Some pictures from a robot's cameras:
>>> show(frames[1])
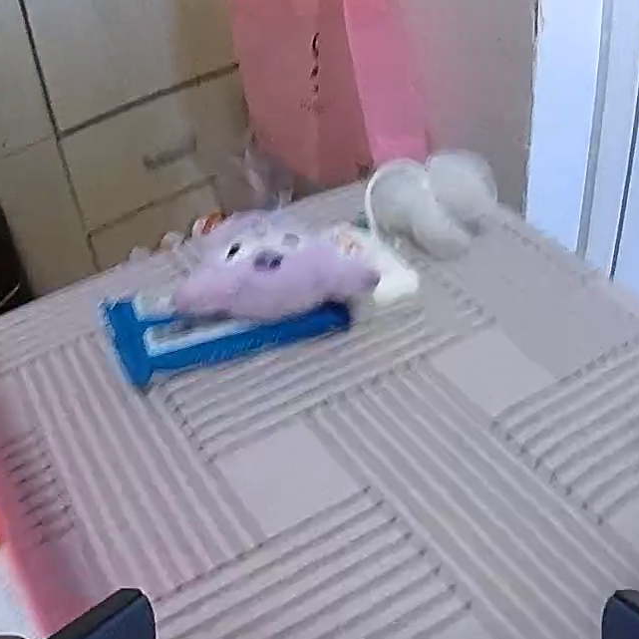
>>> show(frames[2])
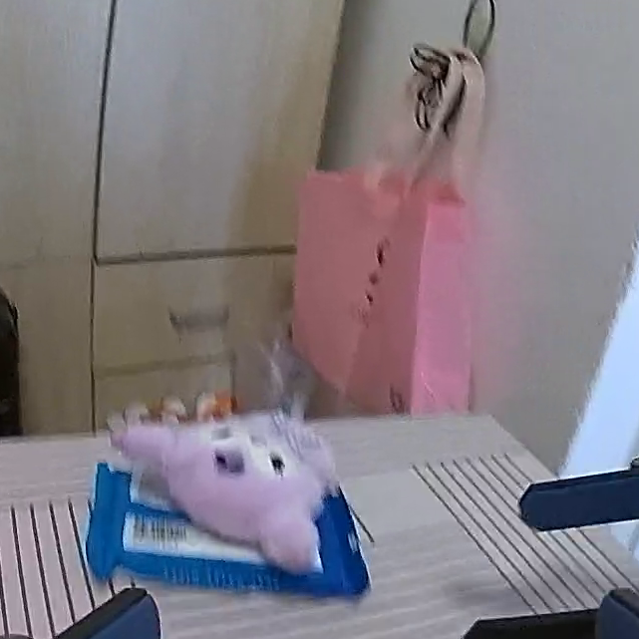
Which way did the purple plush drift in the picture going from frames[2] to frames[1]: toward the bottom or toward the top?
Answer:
toward the top
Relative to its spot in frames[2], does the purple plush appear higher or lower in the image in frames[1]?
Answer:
higher
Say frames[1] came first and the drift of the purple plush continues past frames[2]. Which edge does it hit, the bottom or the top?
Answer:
the bottom
